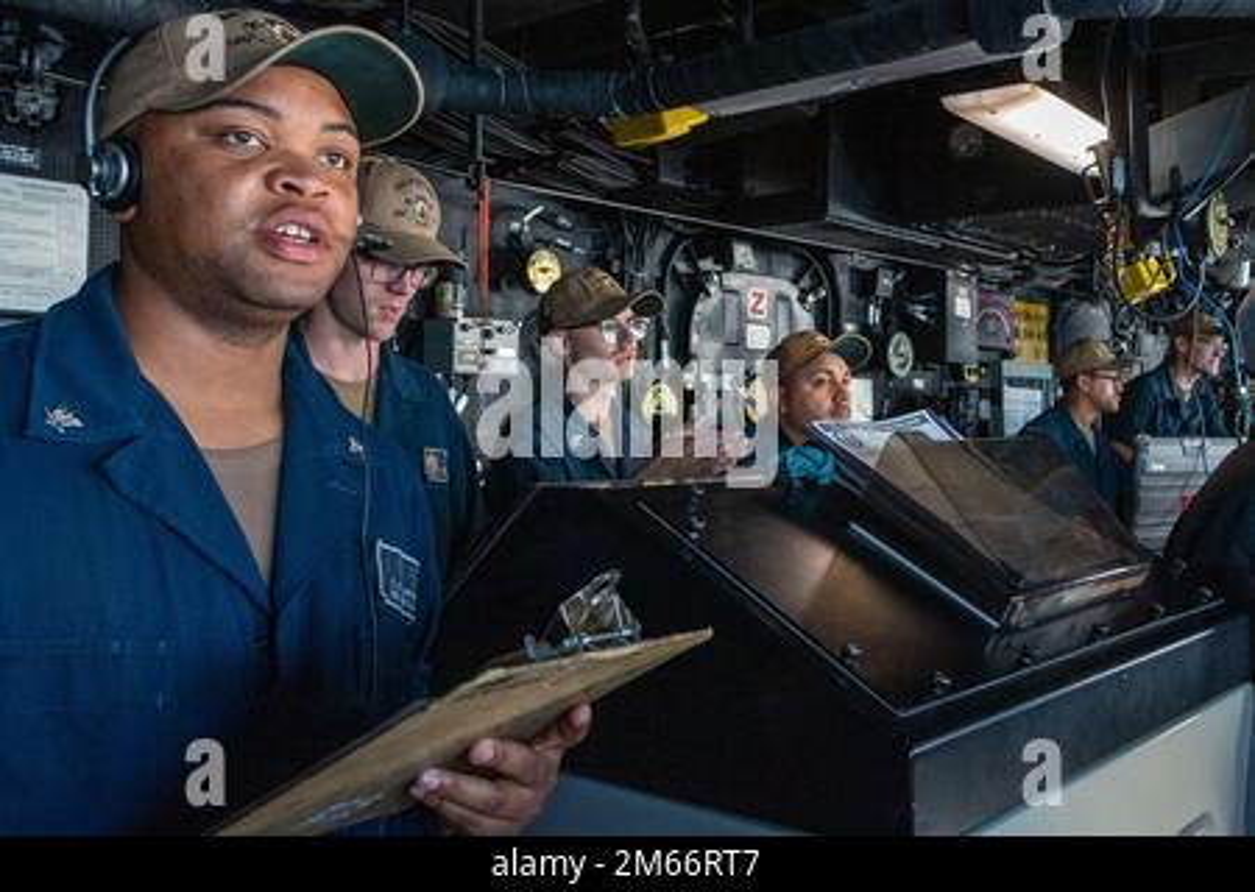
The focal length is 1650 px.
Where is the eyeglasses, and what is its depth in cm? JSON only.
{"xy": [400, 274], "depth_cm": 211.5}
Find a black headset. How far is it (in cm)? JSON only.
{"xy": [110, 151], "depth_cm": 136.6}
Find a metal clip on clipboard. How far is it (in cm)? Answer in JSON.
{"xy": [587, 623], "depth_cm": 117.0}
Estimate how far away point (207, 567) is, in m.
1.304
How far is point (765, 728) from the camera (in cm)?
119.3
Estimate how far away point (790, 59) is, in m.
2.529
